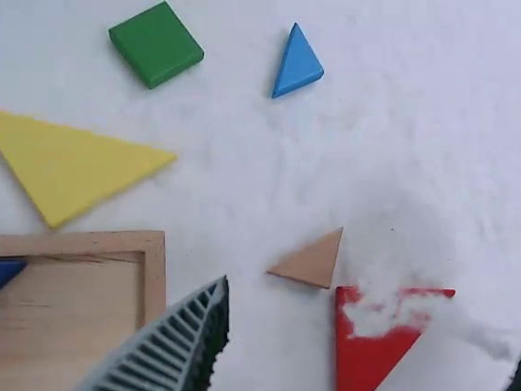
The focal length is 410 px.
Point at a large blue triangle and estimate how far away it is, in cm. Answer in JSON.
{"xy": [300, 68], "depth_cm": 21.4}
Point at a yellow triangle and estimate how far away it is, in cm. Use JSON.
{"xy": [68, 168], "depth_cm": 18.7}
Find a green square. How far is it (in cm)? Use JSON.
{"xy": [153, 40], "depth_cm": 19.9}
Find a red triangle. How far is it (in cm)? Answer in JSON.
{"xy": [365, 358], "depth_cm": 20.0}
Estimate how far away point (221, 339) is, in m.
0.117
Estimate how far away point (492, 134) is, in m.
0.233
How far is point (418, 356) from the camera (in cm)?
21.3
